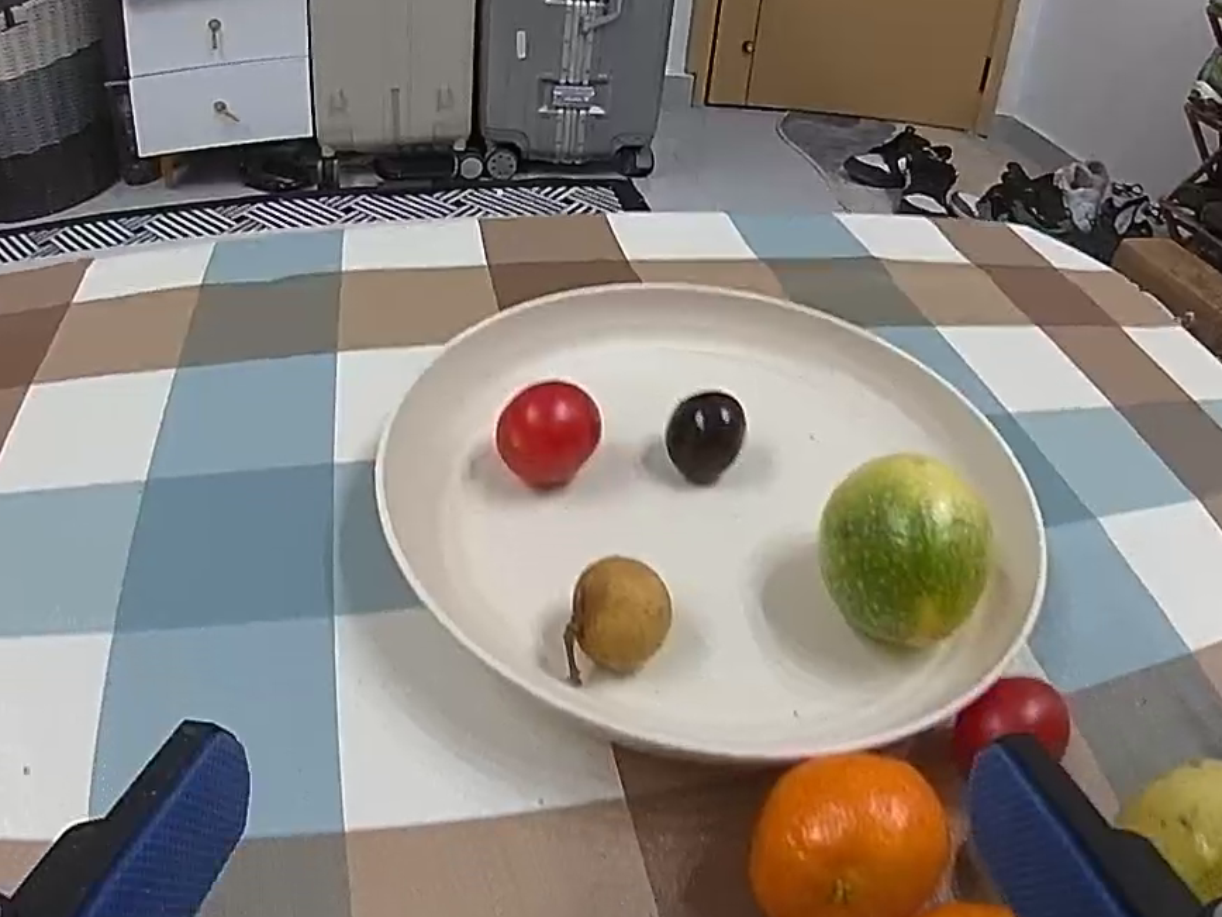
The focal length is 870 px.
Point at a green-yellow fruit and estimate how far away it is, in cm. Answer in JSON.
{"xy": [905, 552], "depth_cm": 20.4}
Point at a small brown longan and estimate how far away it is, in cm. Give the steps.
Pixel: (621, 613)
Endpoints: (607, 673), (633, 560)
Size in the image = sqrt((633 - 607)^2 + (673 - 560)^2) = 116 px
Real size ≈ 2.9 cm
Depth = focal length * real size / size in the image = 870 * 2.9 / 116 = 21.8 cm
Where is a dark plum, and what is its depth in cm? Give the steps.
Pixel: (704, 437)
Endpoints: (683, 478), (726, 393)
Size in the image = sqrt((726 - 683)^2 + (478 - 393)^2) = 95 px
Real size ≈ 2.9 cm
Depth = focal length * real size / size in the image = 870 * 2.9 / 95 = 26.6 cm
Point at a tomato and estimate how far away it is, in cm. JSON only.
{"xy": [546, 434], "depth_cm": 25.3}
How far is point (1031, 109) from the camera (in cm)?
226.9
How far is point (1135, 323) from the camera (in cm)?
41.7
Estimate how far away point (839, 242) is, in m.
0.435
